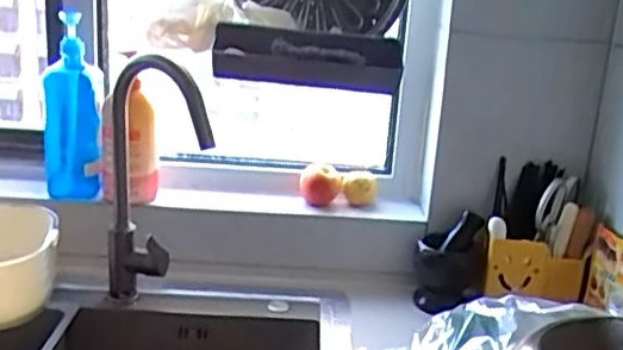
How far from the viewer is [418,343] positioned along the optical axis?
0.973 m

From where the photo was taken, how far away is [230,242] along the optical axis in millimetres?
1219

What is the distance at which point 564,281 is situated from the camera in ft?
3.743

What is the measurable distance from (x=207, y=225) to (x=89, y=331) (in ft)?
0.786

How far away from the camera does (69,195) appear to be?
121.8 cm

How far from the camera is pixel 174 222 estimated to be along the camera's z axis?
1177 mm

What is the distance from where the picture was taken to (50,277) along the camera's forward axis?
1.102 metres

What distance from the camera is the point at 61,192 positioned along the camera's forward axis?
1.203 meters

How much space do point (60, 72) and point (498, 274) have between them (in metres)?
0.784

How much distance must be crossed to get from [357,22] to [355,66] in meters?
0.194

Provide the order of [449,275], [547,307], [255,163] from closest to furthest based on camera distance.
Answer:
[547,307]
[449,275]
[255,163]

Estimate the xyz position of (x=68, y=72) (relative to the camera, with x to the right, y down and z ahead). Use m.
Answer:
(-0.398, -0.169, 1.217)

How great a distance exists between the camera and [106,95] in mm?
1261

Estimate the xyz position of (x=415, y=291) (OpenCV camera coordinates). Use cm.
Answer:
(17.1, 19.2, 122.3)

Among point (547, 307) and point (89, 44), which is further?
point (89, 44)

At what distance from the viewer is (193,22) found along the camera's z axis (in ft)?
3.837

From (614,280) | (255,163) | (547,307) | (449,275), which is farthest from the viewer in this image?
(255,163)

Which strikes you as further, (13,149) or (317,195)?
(13,149)

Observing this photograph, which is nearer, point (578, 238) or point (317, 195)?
point (578, 238)

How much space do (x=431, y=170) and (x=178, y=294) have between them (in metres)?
0.475

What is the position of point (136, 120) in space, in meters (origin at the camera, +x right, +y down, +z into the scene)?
(-0.277, -0.086, 1.177)

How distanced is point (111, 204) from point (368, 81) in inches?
18.19

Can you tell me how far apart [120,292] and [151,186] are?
6.89 inches
